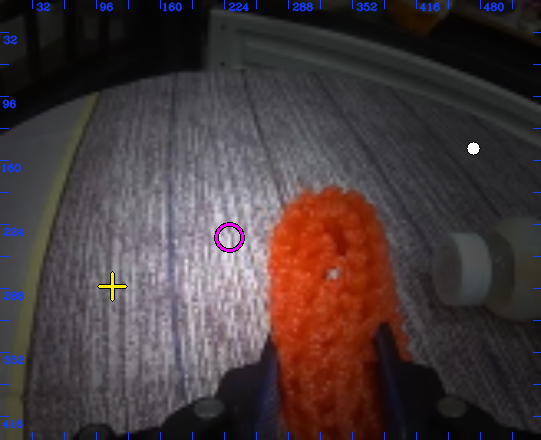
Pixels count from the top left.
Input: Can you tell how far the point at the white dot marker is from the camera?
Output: roughly 0.346 m
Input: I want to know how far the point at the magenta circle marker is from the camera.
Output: roughly 0.238 m
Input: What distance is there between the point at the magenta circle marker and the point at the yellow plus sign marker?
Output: roughly 0.078 m
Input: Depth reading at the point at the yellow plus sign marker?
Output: roughly 0.205 m
